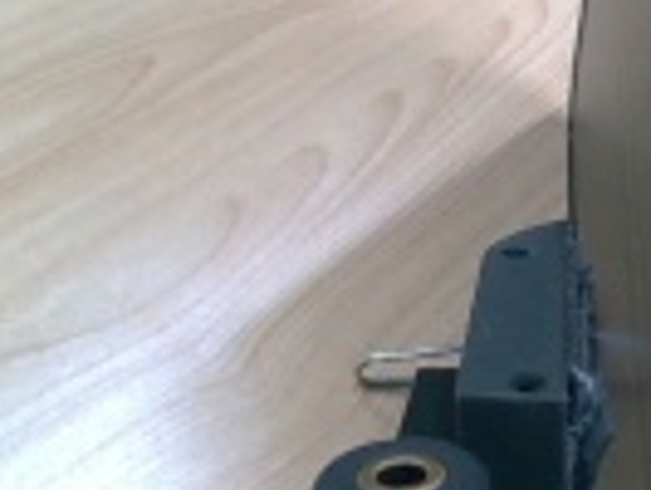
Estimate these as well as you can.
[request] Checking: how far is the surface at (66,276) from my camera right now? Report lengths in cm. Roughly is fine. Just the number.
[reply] 33
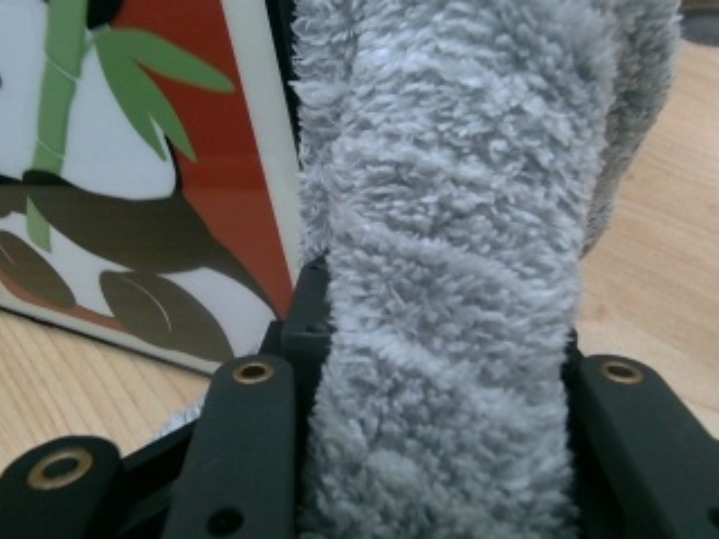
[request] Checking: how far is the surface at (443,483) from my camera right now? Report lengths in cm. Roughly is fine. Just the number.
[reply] 6
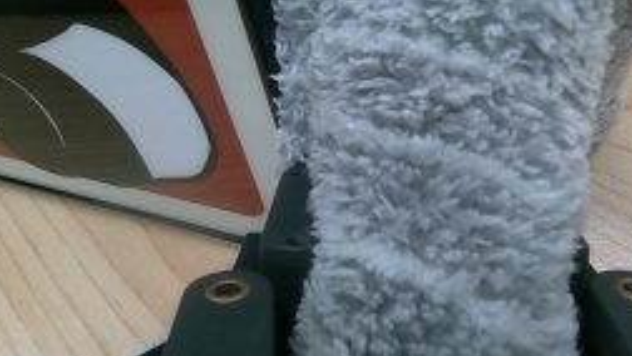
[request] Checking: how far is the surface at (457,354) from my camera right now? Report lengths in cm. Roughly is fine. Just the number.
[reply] 6
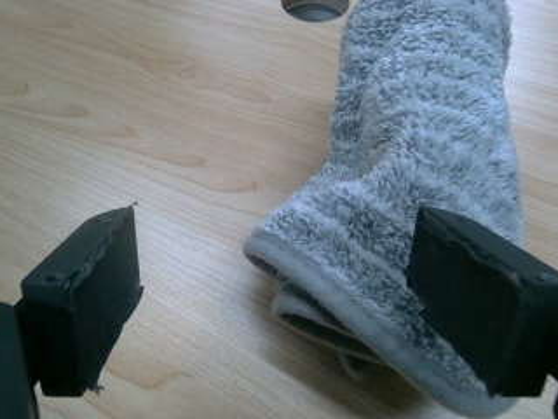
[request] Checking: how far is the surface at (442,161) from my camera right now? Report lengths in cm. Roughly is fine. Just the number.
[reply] 12
